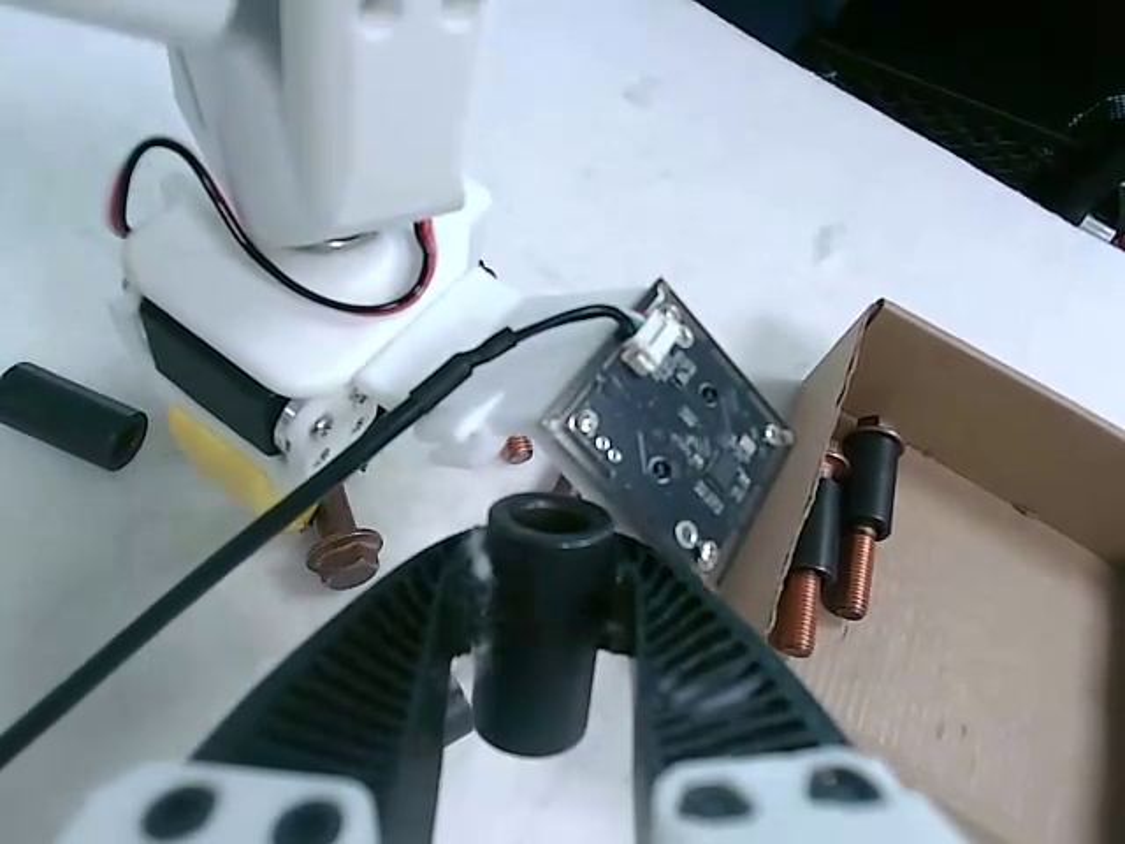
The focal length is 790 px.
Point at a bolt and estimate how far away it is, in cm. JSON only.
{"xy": [341, 558], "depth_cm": 20.9}
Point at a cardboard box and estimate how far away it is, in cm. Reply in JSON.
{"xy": [978, 677], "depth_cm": 26.0}
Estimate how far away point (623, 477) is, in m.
0.146
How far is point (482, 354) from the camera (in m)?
0.146
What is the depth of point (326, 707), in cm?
8.6
